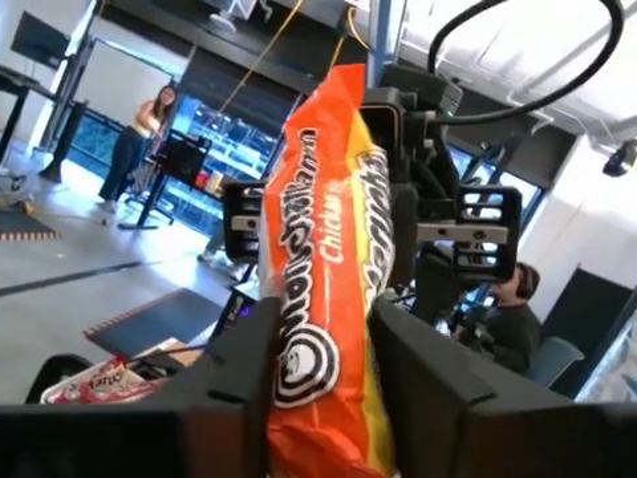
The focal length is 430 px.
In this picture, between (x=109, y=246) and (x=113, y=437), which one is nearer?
(x=113, y=437)

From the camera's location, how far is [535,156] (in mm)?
4590

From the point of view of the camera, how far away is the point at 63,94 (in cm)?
481.0

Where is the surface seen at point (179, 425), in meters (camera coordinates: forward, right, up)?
(0.034, -0.011, -0.015)

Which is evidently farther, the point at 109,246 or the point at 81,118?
the point at 81,118

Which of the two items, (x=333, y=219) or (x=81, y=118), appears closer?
(x=333, y=219)

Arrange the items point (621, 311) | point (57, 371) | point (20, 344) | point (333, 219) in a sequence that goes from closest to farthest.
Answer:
point (333, 219) < point (57, 371) < point (20, 344) < point (621, 311)

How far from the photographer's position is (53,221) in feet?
13.17

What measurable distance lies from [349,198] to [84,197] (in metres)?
5.77

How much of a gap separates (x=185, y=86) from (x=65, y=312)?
3535mm

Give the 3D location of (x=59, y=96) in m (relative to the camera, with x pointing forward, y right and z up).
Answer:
(4.743, -3.013, 1.661)

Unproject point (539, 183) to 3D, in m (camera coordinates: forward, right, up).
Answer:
(4.595, 2.258, 0.566)

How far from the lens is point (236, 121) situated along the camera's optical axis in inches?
205.96

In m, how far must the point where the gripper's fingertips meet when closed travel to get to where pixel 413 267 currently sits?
0.17

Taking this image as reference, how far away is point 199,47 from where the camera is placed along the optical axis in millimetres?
5218

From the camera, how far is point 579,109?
4257 mm

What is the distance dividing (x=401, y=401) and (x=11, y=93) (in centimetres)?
507.2

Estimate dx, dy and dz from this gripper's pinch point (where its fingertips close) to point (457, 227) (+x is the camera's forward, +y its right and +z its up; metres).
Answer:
(0.160, 0.083, 0.027)

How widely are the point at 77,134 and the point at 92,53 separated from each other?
3.465 feet

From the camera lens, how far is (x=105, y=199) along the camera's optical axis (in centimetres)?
496.5

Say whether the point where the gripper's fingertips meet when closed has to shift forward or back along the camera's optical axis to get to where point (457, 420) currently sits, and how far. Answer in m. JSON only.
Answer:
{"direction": "back", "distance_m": 0.046}

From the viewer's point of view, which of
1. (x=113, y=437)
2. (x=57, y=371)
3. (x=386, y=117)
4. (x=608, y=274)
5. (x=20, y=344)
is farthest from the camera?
(x=608, y=274)

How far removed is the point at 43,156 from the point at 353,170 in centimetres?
592.7

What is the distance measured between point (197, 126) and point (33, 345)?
12.020 ft

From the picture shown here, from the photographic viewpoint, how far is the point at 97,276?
3337 mm

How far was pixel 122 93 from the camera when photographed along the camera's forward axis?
5.21 meters

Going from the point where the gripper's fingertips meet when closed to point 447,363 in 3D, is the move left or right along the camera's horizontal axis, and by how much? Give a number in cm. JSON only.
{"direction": "right", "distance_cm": 2.0}
